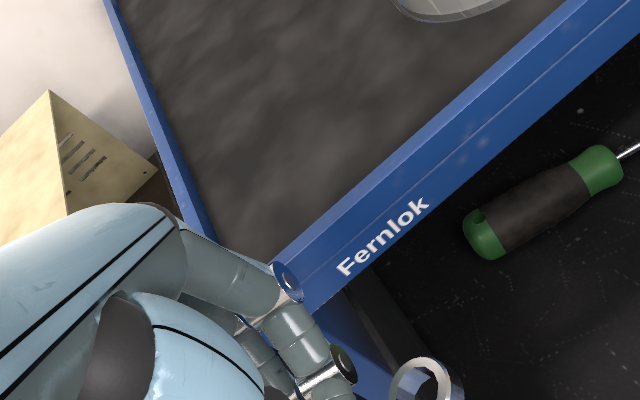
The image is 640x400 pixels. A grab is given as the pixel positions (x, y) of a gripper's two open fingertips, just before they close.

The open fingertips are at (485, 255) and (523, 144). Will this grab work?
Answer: No

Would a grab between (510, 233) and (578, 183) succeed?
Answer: No

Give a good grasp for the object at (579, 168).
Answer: [[525, 176], [576, 238]]

